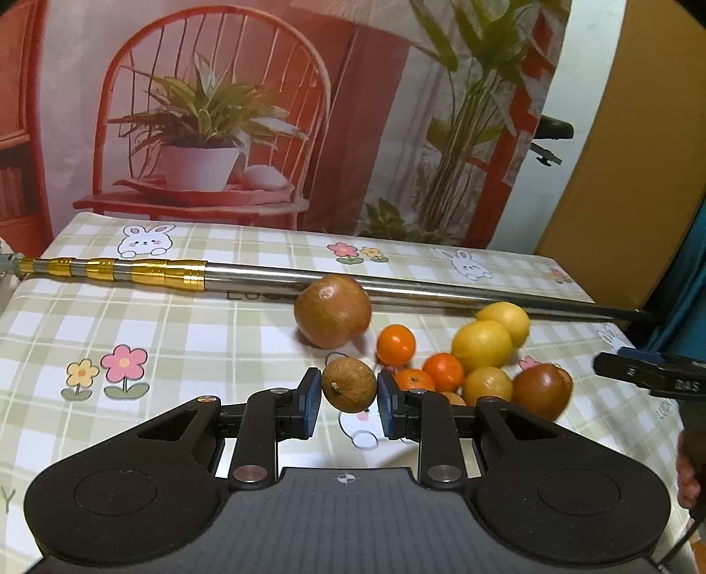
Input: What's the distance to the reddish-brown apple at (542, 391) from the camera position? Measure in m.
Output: 0.243 meters
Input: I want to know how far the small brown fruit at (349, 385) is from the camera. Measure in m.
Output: 0.147 meters
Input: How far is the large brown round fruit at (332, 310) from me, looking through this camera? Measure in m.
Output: 0.261 meters
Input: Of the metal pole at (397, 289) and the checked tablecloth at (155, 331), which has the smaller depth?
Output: the checked tablecloth
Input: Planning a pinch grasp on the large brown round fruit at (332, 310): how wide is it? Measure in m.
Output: 0.065 meters
